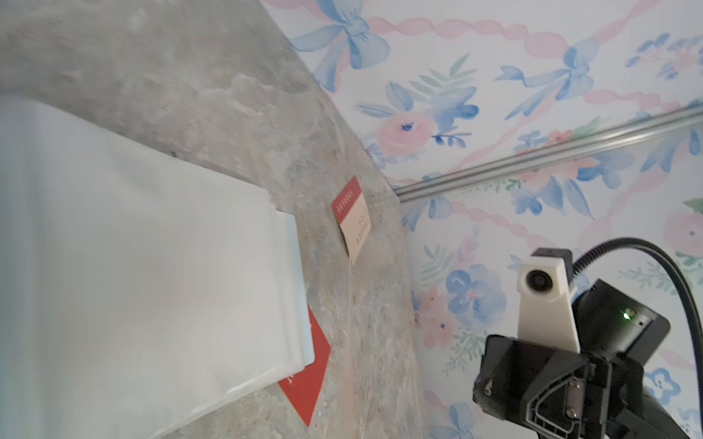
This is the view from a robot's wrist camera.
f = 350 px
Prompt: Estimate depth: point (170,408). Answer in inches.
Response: 6.8 inches

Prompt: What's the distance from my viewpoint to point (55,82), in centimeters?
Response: 18.5 centimeters

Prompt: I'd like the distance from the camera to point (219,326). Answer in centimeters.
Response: 22.5 centimeters

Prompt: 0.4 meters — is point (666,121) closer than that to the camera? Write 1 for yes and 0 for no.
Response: 0

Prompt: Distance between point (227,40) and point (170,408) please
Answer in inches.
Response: 11.5 inches

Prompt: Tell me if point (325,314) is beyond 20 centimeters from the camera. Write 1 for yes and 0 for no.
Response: 1

